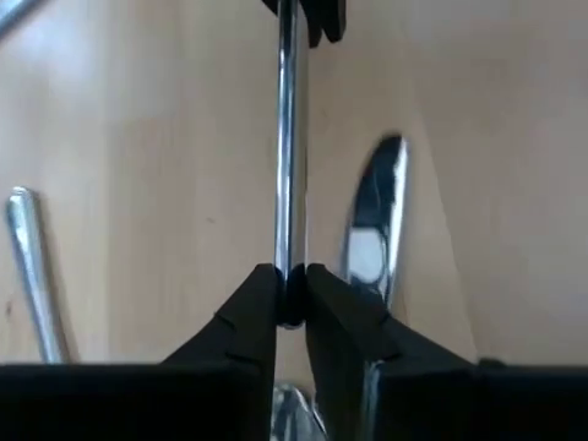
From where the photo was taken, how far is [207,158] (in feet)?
0.551

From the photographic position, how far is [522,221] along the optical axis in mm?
128

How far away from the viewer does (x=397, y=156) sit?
0.463 ft

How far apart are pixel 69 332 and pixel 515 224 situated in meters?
0.182

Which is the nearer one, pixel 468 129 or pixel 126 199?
pixel 468 129

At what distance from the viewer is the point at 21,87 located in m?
0.220

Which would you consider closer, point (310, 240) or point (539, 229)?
point (539, 229)

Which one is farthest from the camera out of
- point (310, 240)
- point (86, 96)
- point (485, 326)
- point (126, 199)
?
point (86, 96)

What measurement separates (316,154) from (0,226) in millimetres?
177

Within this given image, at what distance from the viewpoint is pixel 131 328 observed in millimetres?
163

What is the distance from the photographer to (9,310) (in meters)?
0.187

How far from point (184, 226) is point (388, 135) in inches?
3.46

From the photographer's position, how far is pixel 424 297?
0.132m

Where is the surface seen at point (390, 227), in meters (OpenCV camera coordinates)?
(0.032, 0.002, 0.137)

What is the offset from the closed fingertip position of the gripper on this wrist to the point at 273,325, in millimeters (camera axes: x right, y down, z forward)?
(-4, 1, -33)

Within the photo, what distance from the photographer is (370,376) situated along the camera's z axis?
0.064 meters

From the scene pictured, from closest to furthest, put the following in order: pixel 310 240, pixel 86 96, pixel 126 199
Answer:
1. pixel 310 240
2. pixel 126 199
3. pixel 86 96

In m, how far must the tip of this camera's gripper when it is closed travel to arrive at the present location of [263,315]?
0.036

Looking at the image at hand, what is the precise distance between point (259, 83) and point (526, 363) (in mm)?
136

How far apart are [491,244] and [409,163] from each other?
3.6 centimetres

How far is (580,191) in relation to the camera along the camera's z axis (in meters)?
0.125

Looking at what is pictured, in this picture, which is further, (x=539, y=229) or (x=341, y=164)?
(x=341, y=164)

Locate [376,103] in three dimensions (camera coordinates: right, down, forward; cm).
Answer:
(3.0, -4.3, 15.0)

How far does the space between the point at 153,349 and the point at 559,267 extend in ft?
0.469

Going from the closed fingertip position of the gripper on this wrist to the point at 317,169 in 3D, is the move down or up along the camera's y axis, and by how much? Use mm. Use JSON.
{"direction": "up", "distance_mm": 38}

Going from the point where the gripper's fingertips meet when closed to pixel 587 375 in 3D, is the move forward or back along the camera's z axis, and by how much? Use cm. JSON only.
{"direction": "back", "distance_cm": 7.2}

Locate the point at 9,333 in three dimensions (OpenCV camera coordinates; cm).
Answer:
(-14.1, 5.6, 18.4)
